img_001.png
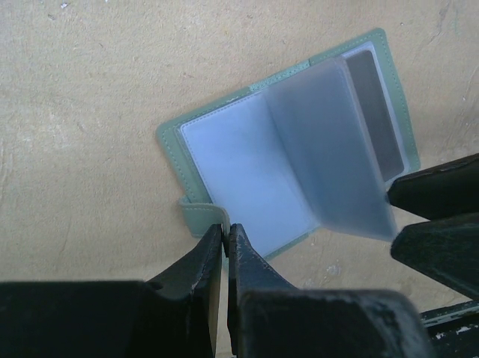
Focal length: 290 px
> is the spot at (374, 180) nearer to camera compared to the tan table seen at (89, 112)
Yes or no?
Yes
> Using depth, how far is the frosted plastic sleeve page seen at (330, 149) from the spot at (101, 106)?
12.0 cm
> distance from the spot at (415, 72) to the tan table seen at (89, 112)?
21.4 cm
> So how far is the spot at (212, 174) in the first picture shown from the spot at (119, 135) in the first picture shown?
5.5 cm
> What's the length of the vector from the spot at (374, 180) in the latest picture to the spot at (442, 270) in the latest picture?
4.6 cm
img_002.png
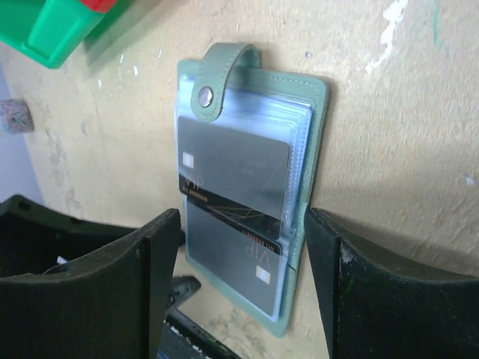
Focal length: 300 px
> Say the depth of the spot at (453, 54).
9.4 cm
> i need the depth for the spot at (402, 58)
10.5 cm
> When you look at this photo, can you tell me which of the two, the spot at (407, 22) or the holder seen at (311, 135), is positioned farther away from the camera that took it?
The holder seen at (311, 135)
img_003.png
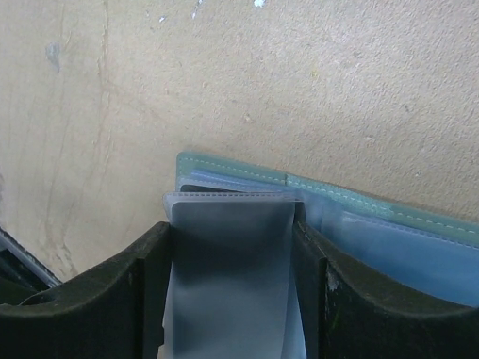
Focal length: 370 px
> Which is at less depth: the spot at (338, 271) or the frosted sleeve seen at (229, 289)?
The spot at (338, 271)
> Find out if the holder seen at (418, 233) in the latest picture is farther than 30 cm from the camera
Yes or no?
No
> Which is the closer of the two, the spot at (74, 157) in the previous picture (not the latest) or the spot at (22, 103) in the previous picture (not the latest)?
The spot at (74, 157) in the previous picture (not the latest)
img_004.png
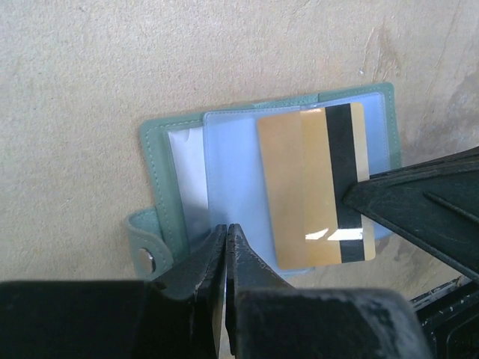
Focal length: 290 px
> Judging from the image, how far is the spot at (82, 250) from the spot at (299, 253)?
10.6 cm
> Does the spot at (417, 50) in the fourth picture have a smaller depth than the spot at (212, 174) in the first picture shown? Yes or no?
No
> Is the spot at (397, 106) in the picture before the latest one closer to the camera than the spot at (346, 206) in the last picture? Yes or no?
Yes
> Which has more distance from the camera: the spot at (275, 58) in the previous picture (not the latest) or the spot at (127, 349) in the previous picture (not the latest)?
The spot at (275, 58) in the previous picture (not the latest)
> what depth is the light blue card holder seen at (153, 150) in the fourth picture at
13.5 cm
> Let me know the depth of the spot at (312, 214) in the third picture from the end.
13.7 cm
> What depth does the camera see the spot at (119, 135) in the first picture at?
15.7 cm
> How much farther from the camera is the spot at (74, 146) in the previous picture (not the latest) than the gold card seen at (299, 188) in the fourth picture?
8.8 cm
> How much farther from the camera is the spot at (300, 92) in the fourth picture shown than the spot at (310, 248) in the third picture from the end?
2.6 cm
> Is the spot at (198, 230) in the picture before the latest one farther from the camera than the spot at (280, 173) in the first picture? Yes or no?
No
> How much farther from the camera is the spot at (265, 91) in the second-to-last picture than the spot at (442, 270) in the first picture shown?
5.8 cm
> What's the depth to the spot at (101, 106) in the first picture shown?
15.2 cm
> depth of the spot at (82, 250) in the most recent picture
13.0 cm
